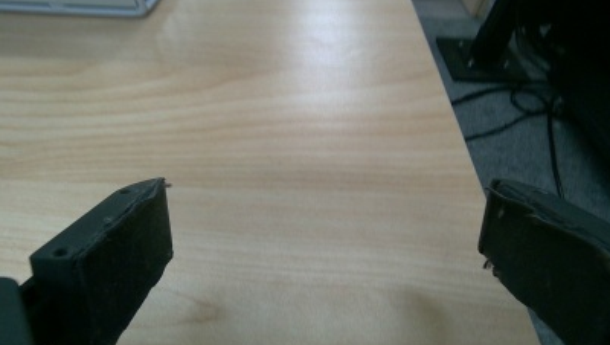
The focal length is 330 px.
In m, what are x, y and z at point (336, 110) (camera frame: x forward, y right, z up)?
(0.179, 0.017, 0.033)

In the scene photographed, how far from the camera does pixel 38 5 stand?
216 mm

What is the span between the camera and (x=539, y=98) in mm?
1289

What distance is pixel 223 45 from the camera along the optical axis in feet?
0.694

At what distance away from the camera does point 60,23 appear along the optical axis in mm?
217

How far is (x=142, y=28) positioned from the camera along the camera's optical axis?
21.9 centimetres

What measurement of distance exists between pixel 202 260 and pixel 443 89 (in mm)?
158

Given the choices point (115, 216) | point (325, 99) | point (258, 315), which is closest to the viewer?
point (115, 216)

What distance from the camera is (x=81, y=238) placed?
0.060m

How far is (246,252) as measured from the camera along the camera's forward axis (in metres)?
0.129

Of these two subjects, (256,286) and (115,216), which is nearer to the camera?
(115,216)

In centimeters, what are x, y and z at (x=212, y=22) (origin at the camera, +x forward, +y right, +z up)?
(22.8, -6.4, 10.5)

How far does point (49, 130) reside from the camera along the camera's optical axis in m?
0.163

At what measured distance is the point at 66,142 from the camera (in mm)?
158

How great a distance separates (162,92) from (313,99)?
0.279 feet

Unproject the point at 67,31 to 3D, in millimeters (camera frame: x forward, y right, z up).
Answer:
(213, -157, 93)

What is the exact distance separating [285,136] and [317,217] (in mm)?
48

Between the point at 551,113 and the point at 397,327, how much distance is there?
1.457 meters

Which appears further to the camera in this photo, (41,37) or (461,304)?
(41,37)

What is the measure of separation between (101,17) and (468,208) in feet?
0.840

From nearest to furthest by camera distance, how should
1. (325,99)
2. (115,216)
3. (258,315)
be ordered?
1. (115,216)
2. (258,315)
3. (325,99)

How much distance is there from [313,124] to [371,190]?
4.8 centimetres
